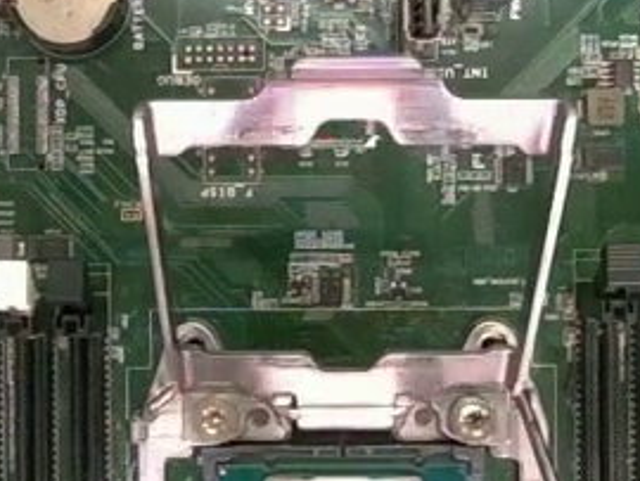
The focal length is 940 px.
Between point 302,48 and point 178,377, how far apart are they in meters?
0.065

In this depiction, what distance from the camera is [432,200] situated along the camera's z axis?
0.176 m

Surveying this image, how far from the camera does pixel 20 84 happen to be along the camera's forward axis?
176mm

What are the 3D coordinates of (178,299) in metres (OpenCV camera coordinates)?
(-0.026, 0.011, 0.175)

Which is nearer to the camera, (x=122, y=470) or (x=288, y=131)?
(x=288, y=131)

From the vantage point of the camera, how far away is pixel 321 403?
0.169 metres

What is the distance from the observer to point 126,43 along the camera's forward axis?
0.579 feet

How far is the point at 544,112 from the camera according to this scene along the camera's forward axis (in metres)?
0.130

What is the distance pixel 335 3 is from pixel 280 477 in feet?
0.288

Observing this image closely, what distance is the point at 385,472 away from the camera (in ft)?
0.542

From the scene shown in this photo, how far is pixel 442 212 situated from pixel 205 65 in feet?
0.171

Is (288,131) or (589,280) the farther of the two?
(589,280)

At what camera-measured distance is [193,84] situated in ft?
0.578

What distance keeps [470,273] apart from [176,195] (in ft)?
0.186

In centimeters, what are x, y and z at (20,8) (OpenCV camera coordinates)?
(-5.5, -4.3, 17.1)

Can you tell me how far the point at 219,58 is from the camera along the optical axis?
176 mm

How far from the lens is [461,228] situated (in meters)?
0.176

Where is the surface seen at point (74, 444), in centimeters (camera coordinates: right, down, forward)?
(-4.5, 3.8, 17.2)

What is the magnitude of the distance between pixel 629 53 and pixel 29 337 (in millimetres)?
123
